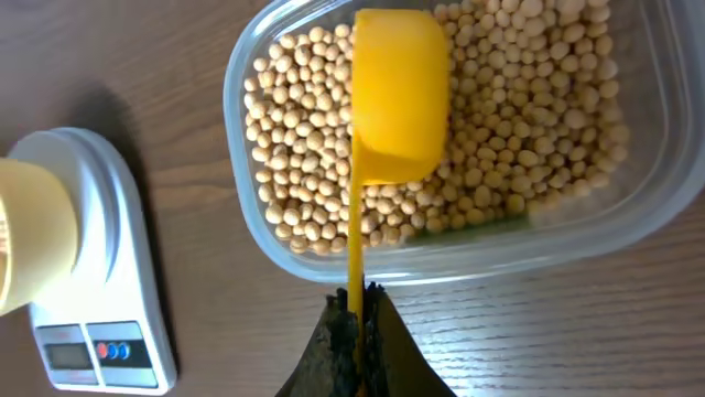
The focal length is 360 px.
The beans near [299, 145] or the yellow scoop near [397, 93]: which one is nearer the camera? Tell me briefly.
The yellow scoop sits closer.
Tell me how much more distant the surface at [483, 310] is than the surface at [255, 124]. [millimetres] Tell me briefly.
The surface at [483, 310] is farther by 35 millimetres.
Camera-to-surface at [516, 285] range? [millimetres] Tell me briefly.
Depth: 181 millimetres.
